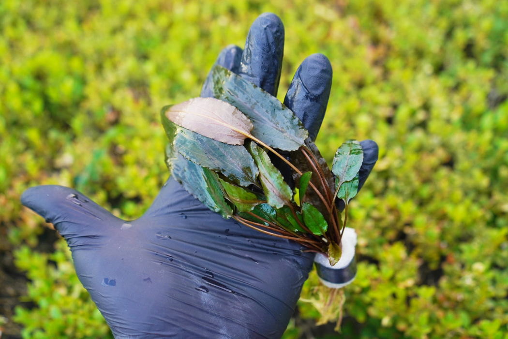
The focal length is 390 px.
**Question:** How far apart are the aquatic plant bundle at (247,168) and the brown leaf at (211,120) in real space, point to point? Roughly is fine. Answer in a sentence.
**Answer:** It comes to 1 inch.

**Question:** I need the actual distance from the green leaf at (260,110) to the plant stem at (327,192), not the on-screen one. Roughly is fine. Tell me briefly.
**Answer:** About 2 inches apart.

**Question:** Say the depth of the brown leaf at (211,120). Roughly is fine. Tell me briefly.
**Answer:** Around 7 inches.

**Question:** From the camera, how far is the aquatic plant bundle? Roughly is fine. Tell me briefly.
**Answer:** Roughly 7 inches from the viewpoint.

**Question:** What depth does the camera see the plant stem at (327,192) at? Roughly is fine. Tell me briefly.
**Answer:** Looks like 7 inches.

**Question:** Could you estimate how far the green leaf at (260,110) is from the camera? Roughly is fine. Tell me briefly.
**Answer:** Depth: 7 inches.

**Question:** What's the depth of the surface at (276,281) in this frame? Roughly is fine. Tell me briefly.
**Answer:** 7 inches, roughly.

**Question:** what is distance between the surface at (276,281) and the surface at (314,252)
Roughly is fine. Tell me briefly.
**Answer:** 1 inch or so.

